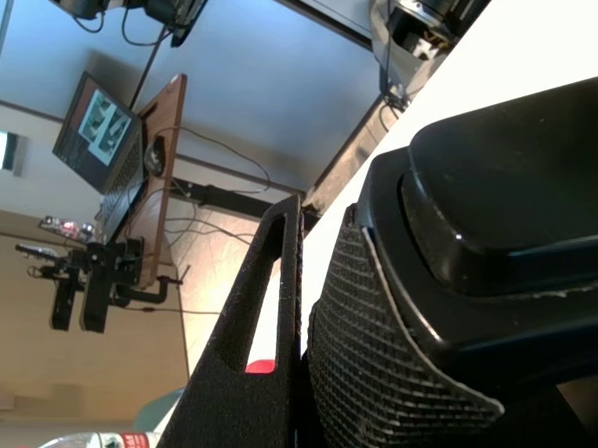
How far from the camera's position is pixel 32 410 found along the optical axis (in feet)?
7.127

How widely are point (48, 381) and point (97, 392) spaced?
221mm

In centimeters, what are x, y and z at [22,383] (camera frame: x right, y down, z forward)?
(-121.3, 70.0, 221.0)

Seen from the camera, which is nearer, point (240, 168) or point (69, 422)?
point (240, 168)

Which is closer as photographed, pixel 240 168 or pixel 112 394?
pixel 240 168

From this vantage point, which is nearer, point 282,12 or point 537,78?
point 537,78

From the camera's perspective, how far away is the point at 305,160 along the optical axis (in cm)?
197.1

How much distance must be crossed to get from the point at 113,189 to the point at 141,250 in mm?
347

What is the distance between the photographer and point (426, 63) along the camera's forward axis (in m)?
1.368

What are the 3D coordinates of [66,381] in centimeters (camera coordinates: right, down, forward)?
(-106.8, 72.5, 231.4)

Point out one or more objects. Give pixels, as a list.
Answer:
- kettle (590, 187)

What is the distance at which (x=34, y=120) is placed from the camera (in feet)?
5.160

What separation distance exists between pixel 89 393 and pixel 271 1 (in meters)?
1.891

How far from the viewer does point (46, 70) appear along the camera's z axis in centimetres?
144.6

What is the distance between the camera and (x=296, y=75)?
67.11 inches

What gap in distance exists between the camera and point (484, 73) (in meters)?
0.391

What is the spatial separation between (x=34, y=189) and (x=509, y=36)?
10.215ft

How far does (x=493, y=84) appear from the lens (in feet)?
1.257
